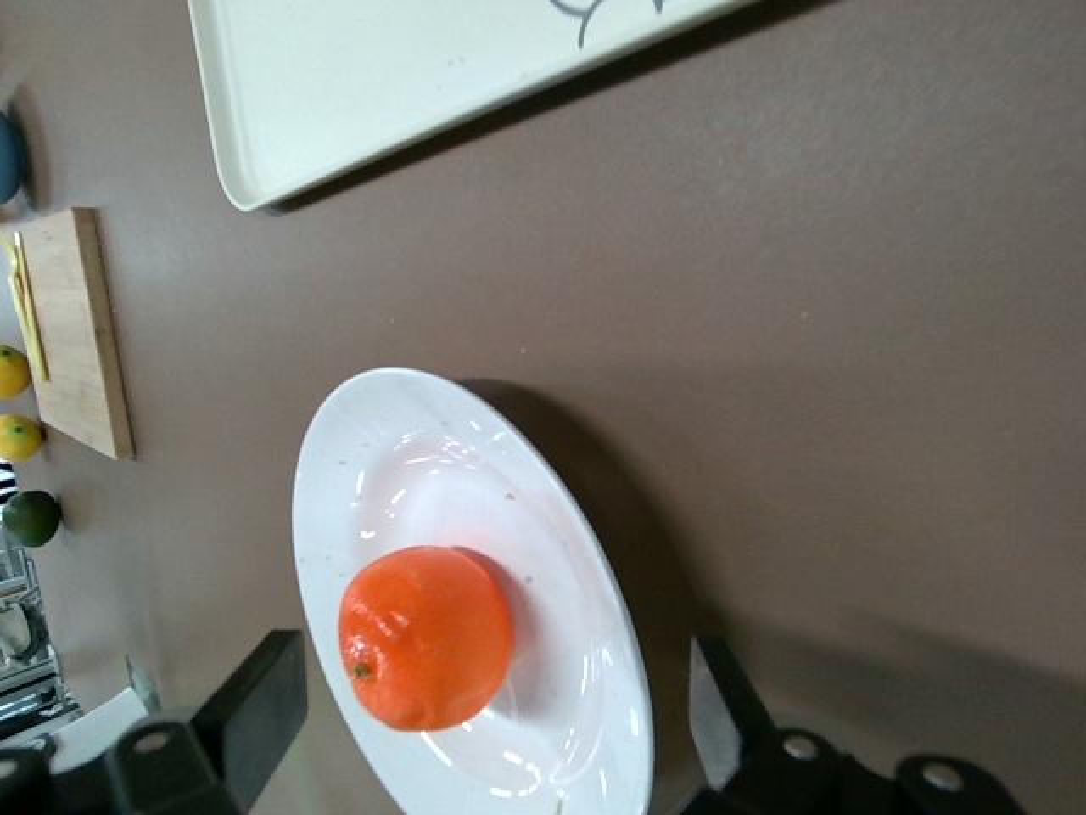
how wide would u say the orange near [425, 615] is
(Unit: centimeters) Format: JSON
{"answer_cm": 6.8}
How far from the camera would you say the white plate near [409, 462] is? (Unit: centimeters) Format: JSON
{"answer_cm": 30.2}
